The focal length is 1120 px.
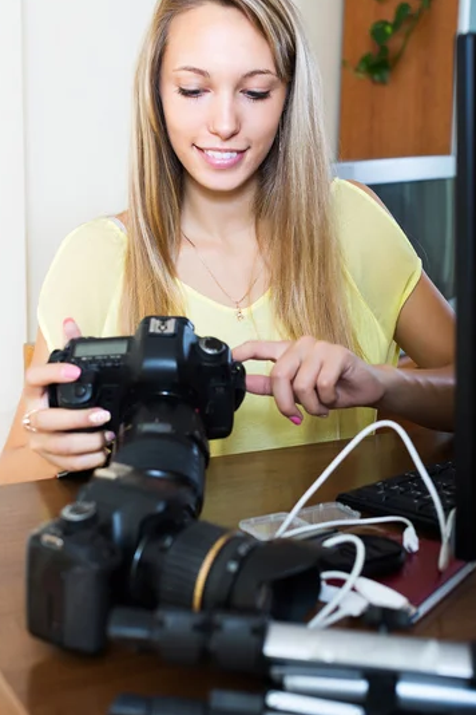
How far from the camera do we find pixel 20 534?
34.5 inches

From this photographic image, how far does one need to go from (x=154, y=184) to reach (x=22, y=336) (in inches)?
41.2

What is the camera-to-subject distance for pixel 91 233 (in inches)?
55.1

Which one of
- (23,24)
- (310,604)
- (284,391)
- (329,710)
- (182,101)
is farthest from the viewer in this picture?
(23,24)

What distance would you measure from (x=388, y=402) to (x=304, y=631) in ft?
2.02

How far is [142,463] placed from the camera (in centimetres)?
71

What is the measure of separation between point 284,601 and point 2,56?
1721 millimetres

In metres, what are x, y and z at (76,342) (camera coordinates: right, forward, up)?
(-0.13, 0.91, 0.01)

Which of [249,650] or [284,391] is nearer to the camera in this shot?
[249,650]

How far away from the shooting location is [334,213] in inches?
57.6

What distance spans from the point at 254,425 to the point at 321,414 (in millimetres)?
325

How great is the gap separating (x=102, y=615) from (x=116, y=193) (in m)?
1.94

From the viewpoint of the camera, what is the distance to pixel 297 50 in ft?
4.36

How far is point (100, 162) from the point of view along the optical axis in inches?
97.3

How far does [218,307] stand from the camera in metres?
1.39

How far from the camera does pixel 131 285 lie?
1365 mm

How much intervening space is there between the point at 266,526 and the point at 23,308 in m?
1.55

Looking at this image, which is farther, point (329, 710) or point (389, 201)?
point (389, 201)

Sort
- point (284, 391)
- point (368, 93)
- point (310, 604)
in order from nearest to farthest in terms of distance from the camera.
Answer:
point (310, 604)
point (284, 391)
point (368, 93)

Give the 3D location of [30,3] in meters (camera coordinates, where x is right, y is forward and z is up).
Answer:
(-0.43, 2.30, 0.73)

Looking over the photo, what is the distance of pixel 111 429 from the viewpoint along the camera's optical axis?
3.03ft

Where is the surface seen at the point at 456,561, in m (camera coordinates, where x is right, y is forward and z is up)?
(0.16, 0.81, -0.15)

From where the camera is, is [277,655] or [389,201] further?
[389,201]
